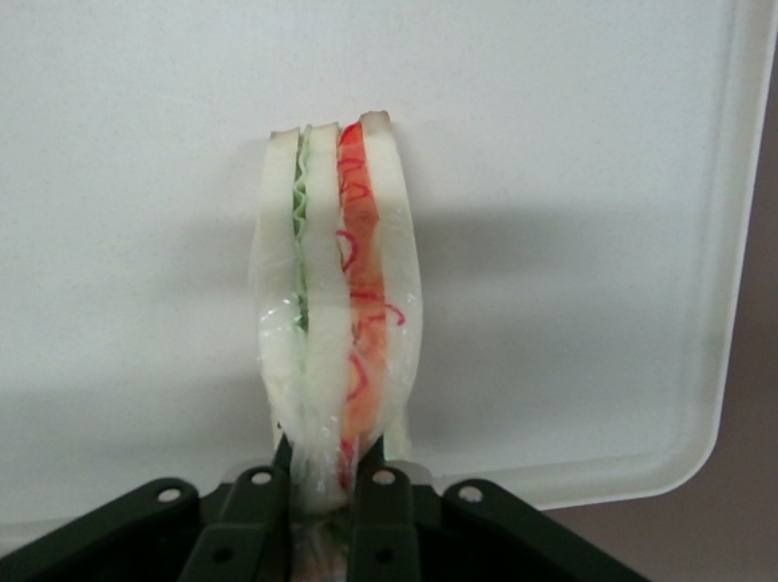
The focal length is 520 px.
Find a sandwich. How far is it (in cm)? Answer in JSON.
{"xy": [334, 305], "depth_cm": 14.1}
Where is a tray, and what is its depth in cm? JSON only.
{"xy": [588, 105], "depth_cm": 21.9}
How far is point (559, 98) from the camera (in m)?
0.217
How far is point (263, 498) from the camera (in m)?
0.110
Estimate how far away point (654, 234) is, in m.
0.238
